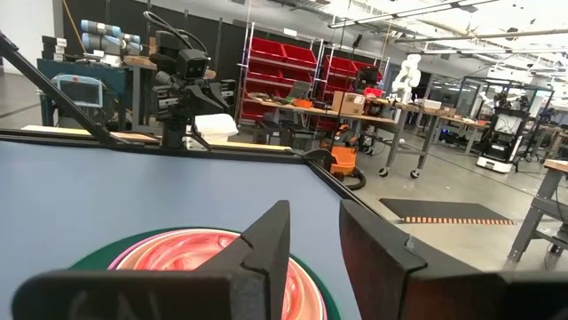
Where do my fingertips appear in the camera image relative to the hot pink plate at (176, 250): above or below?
above
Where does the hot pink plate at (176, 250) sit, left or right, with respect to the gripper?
left
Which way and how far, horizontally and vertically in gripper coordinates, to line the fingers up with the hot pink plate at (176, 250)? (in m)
left 0.124 metres and down 0.135 metres
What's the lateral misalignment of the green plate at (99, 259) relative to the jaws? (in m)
left 0.189 metres
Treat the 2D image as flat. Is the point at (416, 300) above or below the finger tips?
below
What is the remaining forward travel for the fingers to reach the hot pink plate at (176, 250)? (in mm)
~151 millimetres
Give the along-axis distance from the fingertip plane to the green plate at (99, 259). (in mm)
~128 millimetres
